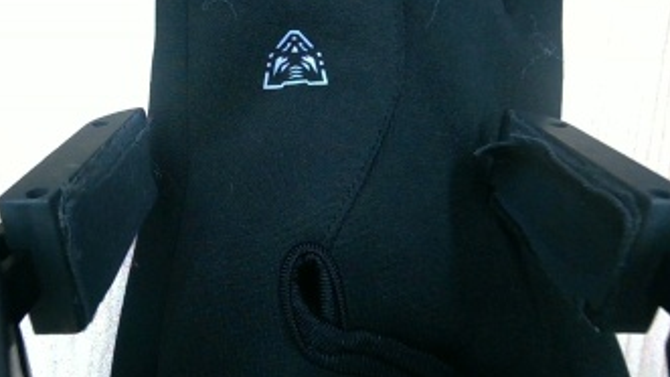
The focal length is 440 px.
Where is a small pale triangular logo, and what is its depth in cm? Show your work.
Pixel: (296, 61)
Edge pixels: (268, 59), (322, 59)
Span in the image = 322 − 268 = 54 px
Physical span ≈ 1.3 cm
Distance from the camera = focal length × physical span / span in the image = 440 × 1.3 / 54 = 10.6 cm
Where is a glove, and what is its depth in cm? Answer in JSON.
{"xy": [349, 165], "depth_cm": 9.6}
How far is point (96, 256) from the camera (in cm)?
7.5
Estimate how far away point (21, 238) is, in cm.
6.6
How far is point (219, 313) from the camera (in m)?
0.088
